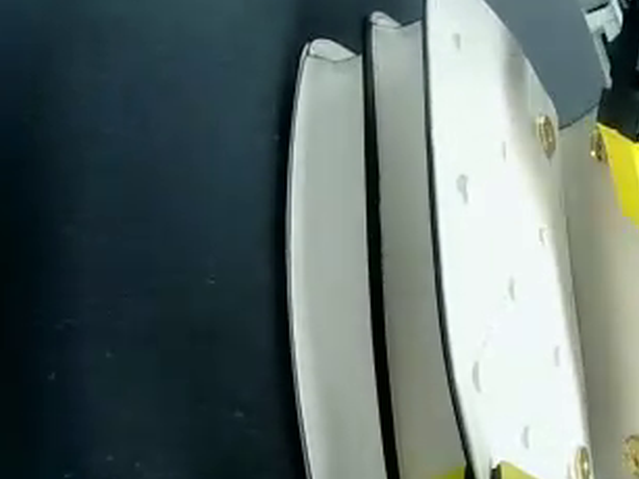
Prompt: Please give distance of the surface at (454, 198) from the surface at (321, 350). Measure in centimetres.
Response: 6.4cm

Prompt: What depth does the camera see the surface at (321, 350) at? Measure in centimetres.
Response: 13.5cm

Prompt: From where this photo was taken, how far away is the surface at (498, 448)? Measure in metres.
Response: 0.094m

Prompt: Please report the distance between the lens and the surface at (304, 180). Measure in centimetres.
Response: 14.8cm

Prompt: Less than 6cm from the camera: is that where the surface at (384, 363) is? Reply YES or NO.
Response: NO

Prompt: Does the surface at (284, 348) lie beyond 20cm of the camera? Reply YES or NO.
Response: NO

